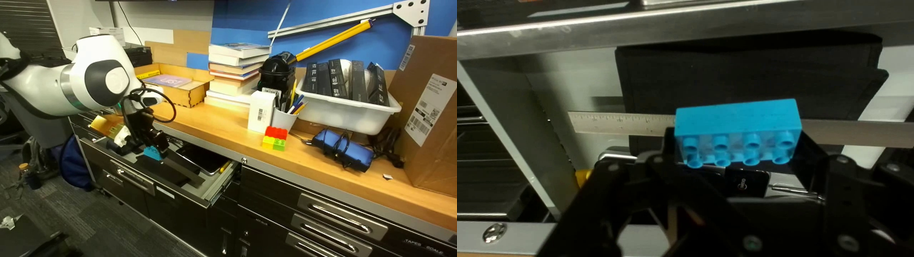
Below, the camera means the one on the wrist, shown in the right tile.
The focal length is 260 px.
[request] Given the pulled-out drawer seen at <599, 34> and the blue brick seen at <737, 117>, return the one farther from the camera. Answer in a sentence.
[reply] The pulled-out drawer sits farther back.
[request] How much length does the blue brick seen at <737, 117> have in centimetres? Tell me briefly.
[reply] Around 6.6 centimetres long.
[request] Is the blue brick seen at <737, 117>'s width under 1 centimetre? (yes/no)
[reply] No.
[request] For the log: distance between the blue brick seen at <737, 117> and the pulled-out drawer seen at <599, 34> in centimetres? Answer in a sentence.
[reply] I'd say 11.1 centimetres.
